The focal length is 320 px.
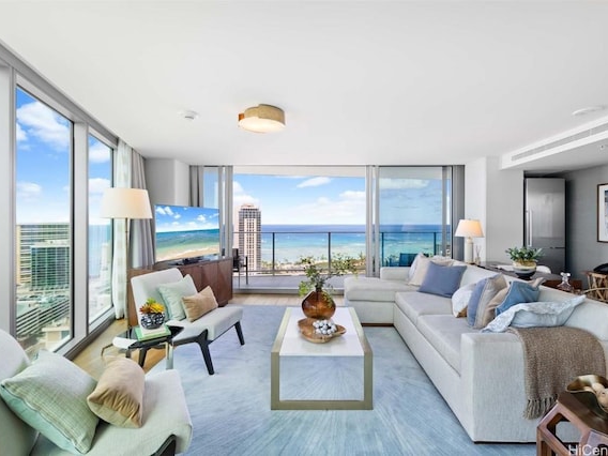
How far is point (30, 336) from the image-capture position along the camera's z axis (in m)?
2.71

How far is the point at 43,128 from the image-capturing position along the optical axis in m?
2.93

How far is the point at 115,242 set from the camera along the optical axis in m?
4.29

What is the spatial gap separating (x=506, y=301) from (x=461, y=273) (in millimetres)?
1543

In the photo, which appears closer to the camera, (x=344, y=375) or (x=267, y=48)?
(x=267, y=48)

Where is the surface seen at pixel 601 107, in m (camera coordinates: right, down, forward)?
(2.64, -1.07, 2.75)

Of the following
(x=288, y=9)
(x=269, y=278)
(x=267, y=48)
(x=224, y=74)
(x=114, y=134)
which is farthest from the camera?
(x=269, y=278)

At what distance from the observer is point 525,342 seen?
1795 mm

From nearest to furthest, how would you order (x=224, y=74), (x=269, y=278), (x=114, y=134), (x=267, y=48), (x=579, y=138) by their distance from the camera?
(x=267, y=48)
(x=224, y=74)
(x=579, y=138)
(x=114, y=134)
(x=269, y=278)

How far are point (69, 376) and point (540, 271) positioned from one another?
460 centimetres

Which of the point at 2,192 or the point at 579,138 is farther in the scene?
the point at 579,138

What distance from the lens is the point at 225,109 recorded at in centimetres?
299

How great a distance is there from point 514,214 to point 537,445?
4.29 m

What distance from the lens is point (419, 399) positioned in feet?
7.45

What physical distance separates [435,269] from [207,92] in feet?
10.3

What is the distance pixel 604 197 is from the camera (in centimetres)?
442

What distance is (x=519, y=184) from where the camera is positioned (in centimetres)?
484

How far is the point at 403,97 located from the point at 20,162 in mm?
3143

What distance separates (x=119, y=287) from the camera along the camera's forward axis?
4.31m

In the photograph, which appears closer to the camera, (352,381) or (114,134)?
(352,381)

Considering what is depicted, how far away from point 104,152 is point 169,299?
7.96 feet

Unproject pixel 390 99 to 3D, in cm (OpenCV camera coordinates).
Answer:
(73, -109, 268)

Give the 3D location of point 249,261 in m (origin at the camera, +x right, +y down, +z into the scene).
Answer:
(-1.14, 0.71, 6.79)
